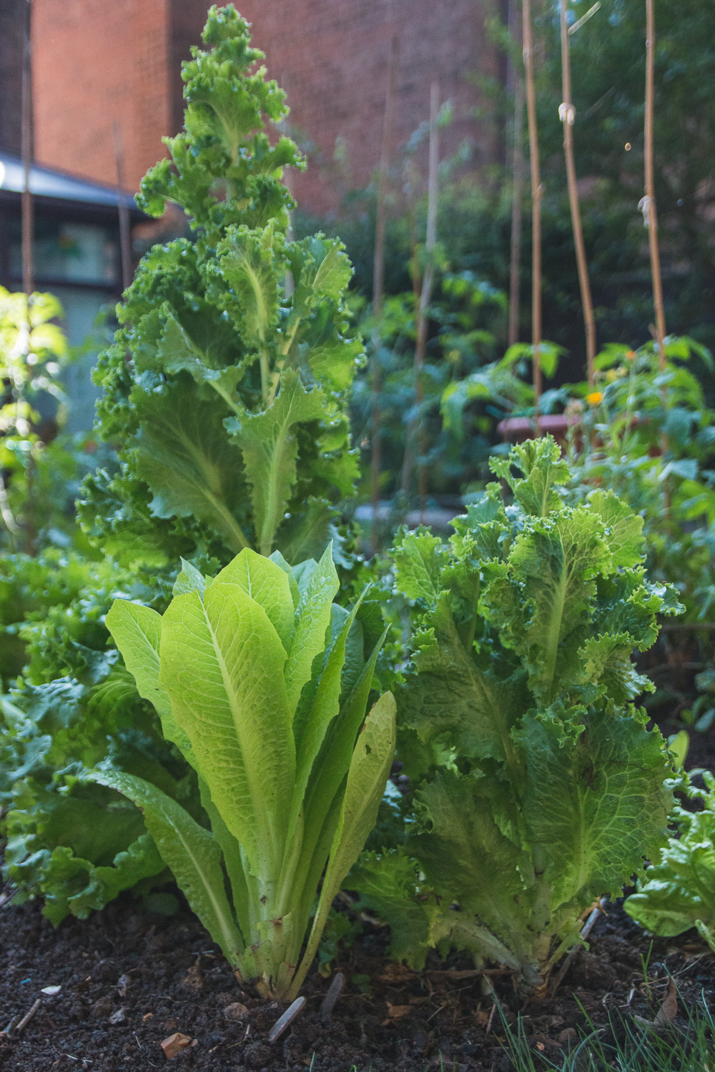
### Give the 3D distance separating the leafy green plant at x=522, y=725 and the bamboo stake at x=378, y=289. Give it in cm.
148.9 centimeters.

### Give the 3D distance separating pixel x=495, y=760 and the light green lettuce leaf at x=233, y=712. Give it in cm.
19.5 centimeters.

### Give the 3D distance separating pixel x=319, y=847 and the small twig on soil at x=583, y=937. Give it in cm.
23.0 centimeters.

### Give the 3D distance separating pixel x=548, y=893 and pixel x=434, y=630. Give it in cm.
20.2 centimeters.

